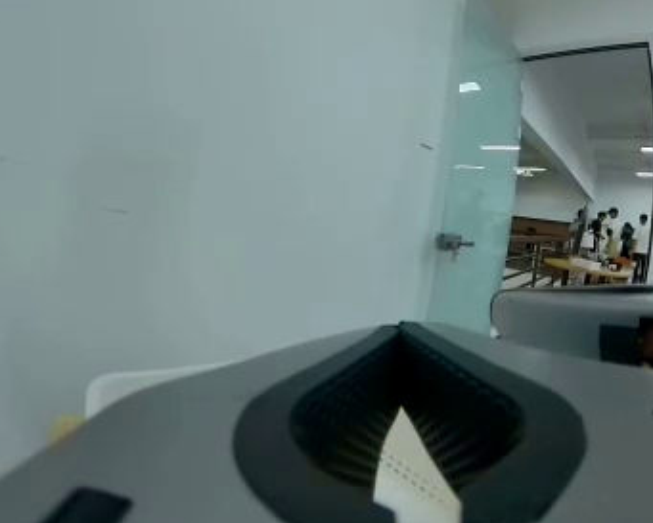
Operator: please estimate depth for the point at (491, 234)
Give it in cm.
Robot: 149.2 cm.
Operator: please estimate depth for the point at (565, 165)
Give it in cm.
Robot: 272.0 cm.
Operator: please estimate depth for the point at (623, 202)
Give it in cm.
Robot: 259.9 cm.
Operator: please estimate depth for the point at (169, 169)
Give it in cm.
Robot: 64.8 cm.
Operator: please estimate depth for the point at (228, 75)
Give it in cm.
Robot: 63.4 cm.
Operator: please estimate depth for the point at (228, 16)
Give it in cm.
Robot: 56.8 cm.
